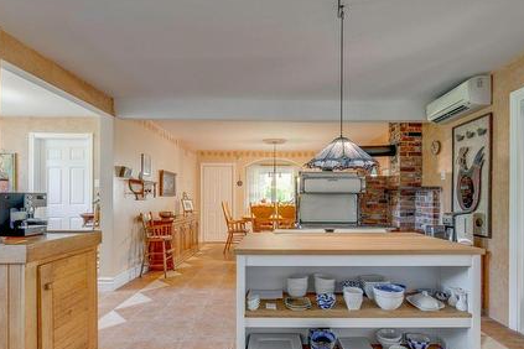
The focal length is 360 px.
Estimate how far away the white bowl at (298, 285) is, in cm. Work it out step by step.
Edge pixels: (297, 275), (297, 297)
Physical span ≈ 11.9 cm
Span in pixels = 297 - 275 = 22 px
Depth = focal length * physical span / span in pixels = 360 * 11.9 / 22 = 194.7 cm
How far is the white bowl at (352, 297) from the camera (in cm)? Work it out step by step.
Edge pixels: (352, 286), (352, 310)
Physical span ≈ 12.0 cm
Span in pixels = 310 - 286 = 24 px
Depth = focal length * physical span / span in pixels = 360 * 12.0 / 24 = 180.0 cm
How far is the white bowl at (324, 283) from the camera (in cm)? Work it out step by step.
Edge pixels: (314, 284), (335, 284)
Physical span ≈ 11.4 cm
Span in pixels = 335 - 314 = 21 px
Depth = focal length * physical span / span in pixels = 360 * 11.4 / 21 = 195.4 cm
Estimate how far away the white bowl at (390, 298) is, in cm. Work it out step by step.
Edge pixels: (372, 291), (405, 291)
Physical span ≈ 16.2 cm
Span in pixels = 405 - 372 = 33 px
Depth = focal length * physical span / span in pixels = 360 * 16.2 / 33 = 176.7 cm
